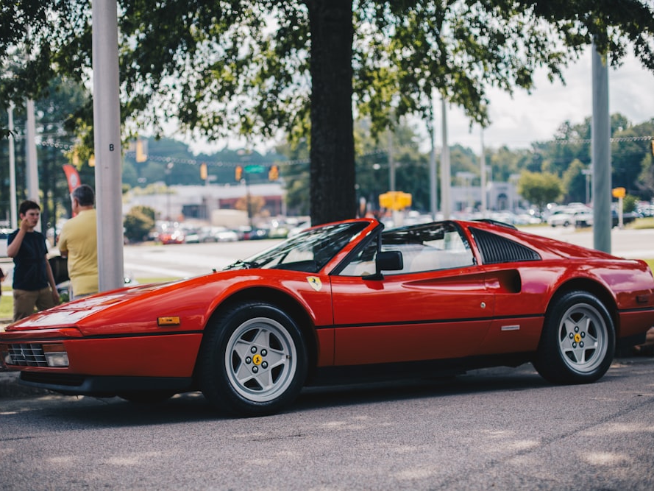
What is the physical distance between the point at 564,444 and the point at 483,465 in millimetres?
621

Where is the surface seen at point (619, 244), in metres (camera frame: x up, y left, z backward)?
(0.06, -11.59, -32.79)

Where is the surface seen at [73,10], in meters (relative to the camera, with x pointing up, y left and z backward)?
(2.92, 3.15, -10.19)

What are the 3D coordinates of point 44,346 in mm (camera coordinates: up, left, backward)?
(-598, 1676, -4864)

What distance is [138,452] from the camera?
4.02 meters

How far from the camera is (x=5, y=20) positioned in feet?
27.9

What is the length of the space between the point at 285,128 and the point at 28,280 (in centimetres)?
691

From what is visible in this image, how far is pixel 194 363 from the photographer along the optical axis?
489cm

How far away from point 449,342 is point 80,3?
6.84 metres

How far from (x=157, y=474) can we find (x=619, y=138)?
17.5 m

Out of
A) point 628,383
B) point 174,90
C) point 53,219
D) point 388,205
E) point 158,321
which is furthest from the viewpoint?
point 53,219

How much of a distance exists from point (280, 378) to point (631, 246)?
29134 mm

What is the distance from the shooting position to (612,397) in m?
5.50

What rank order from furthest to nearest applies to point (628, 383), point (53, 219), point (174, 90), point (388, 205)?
point (53, 219) → point (388, 205) → point (174, 90) → point (628, 383)

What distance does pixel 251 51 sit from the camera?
44.1ft

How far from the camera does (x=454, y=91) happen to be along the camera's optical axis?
1406cm

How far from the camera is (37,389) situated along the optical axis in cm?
670

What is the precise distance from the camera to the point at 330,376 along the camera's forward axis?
5.36 m

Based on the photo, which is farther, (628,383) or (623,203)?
(623,203)

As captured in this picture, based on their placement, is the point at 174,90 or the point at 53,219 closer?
the point at 174,90

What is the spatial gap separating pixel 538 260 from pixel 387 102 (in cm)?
876

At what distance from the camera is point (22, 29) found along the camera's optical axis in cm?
875

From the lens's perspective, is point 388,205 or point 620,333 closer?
point 620,333
